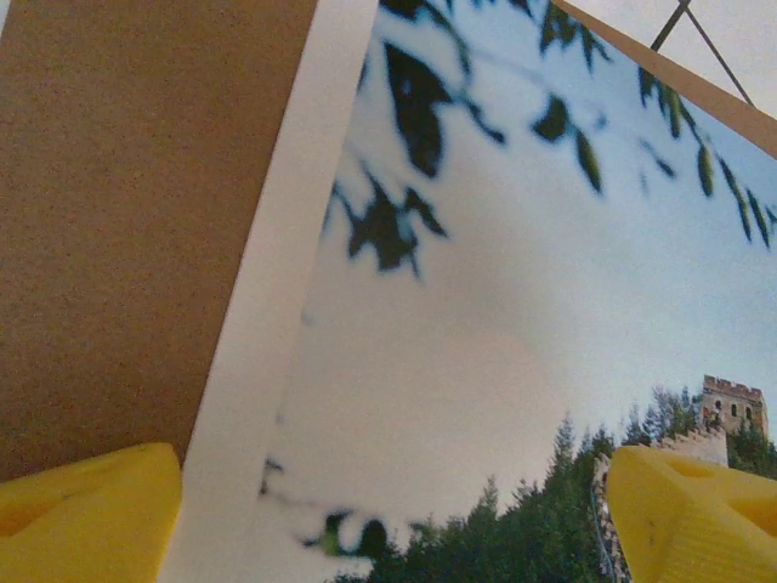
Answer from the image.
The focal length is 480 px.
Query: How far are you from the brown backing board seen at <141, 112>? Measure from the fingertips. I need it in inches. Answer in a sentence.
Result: It's 3.7 inches.
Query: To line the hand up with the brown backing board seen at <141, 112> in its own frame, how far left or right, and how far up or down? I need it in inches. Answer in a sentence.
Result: The gripper should go 2.2 inches to the left and 2.4 inches up.
